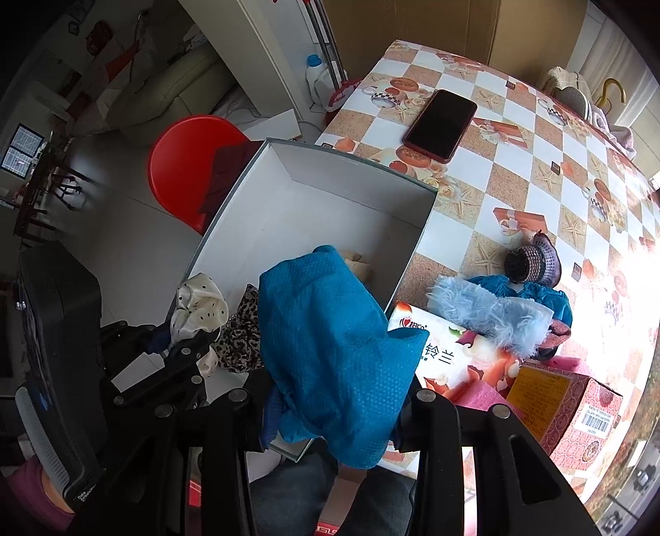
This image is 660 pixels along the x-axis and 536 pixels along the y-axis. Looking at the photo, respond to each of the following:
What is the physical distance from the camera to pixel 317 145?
0.801 ft

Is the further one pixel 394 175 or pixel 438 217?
pixel 438 217

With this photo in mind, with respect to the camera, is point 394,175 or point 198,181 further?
point 198,181

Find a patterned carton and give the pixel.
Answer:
[573, 417]

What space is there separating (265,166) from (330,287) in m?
0.25

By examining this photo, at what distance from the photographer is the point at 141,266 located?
1.14 metres

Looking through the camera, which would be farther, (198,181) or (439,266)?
(198,181)

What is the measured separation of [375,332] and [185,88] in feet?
4.22

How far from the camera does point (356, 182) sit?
27.5cm

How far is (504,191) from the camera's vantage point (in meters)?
0.28

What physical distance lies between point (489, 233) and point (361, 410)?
30.5cm

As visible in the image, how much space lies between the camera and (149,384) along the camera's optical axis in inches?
4.39

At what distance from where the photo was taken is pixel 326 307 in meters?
0.09

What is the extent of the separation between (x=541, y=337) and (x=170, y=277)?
134.9 cm

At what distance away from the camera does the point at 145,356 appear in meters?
1.05

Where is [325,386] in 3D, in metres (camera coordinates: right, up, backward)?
(-0.003, -0.035, -0.081)

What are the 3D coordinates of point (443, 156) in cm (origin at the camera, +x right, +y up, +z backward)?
(15.6, 17.7, -30.2)

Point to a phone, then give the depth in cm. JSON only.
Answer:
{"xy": [441, 123], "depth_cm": 30.9}

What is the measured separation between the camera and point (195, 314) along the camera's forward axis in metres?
0.16
